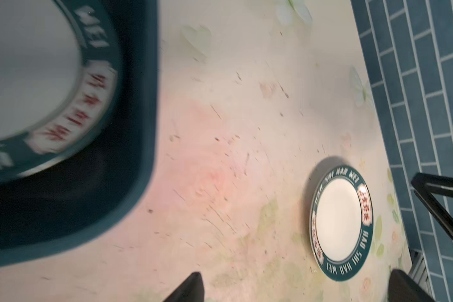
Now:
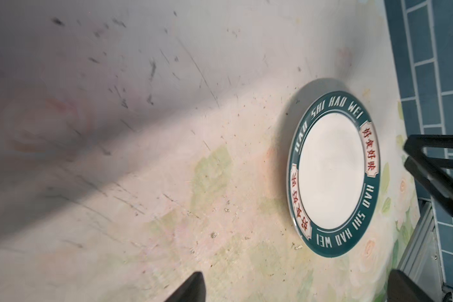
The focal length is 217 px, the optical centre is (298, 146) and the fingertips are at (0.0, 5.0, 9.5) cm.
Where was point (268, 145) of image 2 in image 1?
[298, 199]
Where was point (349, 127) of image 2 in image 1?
[350, 189]
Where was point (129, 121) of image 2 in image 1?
[236, 183]
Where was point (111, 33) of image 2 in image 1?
[234, 141]
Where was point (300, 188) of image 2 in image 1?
[317, 227]
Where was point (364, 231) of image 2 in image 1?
[361, 266]
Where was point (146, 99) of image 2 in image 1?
[243, 172]
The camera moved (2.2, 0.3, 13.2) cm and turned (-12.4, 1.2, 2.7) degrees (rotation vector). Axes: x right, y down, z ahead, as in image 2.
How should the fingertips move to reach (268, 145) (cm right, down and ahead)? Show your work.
Match in image 1: (298, 199)
Lens distortion: small
Without the rotation = (298, 199) rotated by (12.4, -1.2, -2.7) degrees = (295, 151)
Disparity in x = 295 − 268 = 27 px
Pixels from centre = 295 − 298 = -3 px
Depth = (focal length × move right − pixels from centre × move ahead) / disparity = (217 × 2.2 − (-3) × 13.2) / 27 = (477.4 − (-39.6)) / 27 = 517 / 27 = 19.1 cm
Right of the camera = (x − centre x) × depth / focal length = (268 − 298) × 19.1 / 217 = -2.6 cm
Down from the camera = (y − centre y) × depth / focal length = (145 − 146) × 19.1 / 217 = -0.1 cm
From the fingertips = (right, down, depth) − fingertips = (-2.6, -0.1, 19.1) − (0.0, 5.0, 9.5) = (-2.6, -5.1, 9.6) cm
Would the fingertips close on that exact spot? no
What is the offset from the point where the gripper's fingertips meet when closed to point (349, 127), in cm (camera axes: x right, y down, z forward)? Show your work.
Match in image 1: (350, 189)
Lens distortion: small, but non-square pixels can throw off triangulation
Estimated depth ≈ 28.4 cm
Right of the camera ≈ 6.7 cm
Down from the camera ≈ -2.3 cm
From the fingertips = (right, down, depth) − fingertips = (6.7, -2.3, 28.4) − (0.0, 5.0, 9.5) = (6.7, -7.3, 18.9) cm
Would the fingertips close on that exact spot? no
